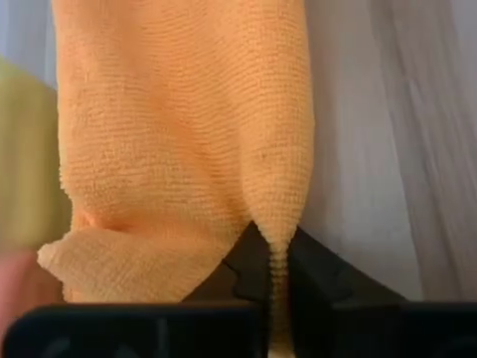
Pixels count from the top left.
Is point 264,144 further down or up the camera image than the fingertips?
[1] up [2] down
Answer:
[1] up
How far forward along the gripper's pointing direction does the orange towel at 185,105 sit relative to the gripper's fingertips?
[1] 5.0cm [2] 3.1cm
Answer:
[2] 3.1cm
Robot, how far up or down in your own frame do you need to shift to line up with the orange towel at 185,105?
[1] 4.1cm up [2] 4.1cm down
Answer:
[1] 4.1cm up
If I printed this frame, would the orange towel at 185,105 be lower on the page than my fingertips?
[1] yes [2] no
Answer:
[2] no
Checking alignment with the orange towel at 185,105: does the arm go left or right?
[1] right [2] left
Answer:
[2] left
